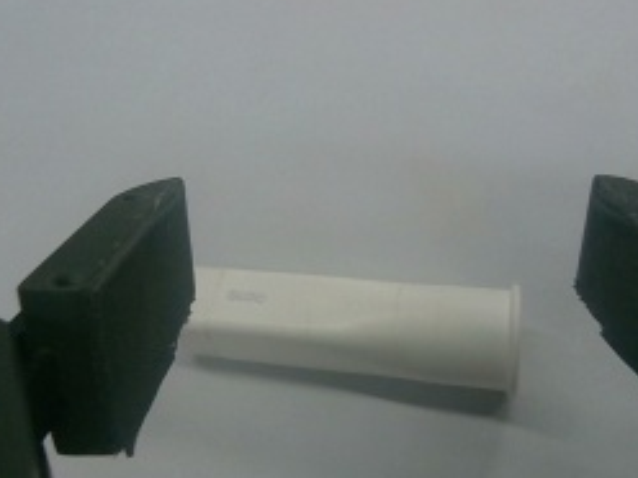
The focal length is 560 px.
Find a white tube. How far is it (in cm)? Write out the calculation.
Pixel: (418, 332)
Edges: (347, 372), (356, 280)
Size in pixels = sqrt((356 - 347)^2 + (372 - 280)^2) = 92 px
Actual size: about 2.3 cm
Distance from the camera = focal length * actual size / size in pixels = 560 * 2.3 / 92 = 14.0 cm
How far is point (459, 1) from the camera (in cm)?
24.8
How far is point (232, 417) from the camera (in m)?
0.146
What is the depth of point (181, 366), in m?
0.157
